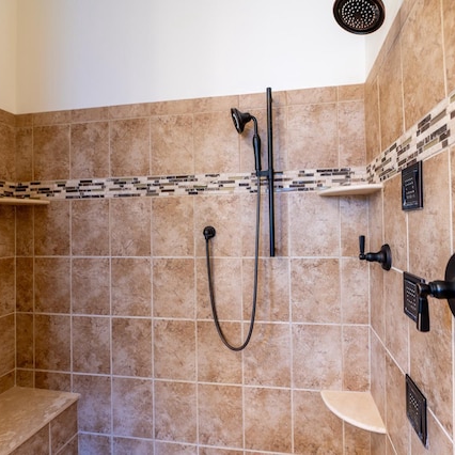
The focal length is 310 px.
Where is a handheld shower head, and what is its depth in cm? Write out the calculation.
Pixel: (256, 137)
Edges: (236, 108), (262, 168)
Apparent span = √((262 − 236)² + (168 − 108)²) = 65 px
Actual span ≈ 24.9 cm
Depth = focal length × actual span / apparent span = 310 × 24.9 / 65 = 118.8 cm
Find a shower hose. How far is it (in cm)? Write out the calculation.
Pixel: (212, 293)
Edges: (229, 348), (259, 182)
Apparent span = √((259 − 229)² + (348 − 182)²) = 169 px
Actual span ≈ 69.5 cm
Depth = focal length × actual span / apparent span = 310 × 69.5 / 169 = 127.5 cm
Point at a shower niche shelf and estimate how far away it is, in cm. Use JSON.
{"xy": [8, 201], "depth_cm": 124.5}
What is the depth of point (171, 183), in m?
1.307
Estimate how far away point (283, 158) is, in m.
1.251
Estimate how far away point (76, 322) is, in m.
1.351
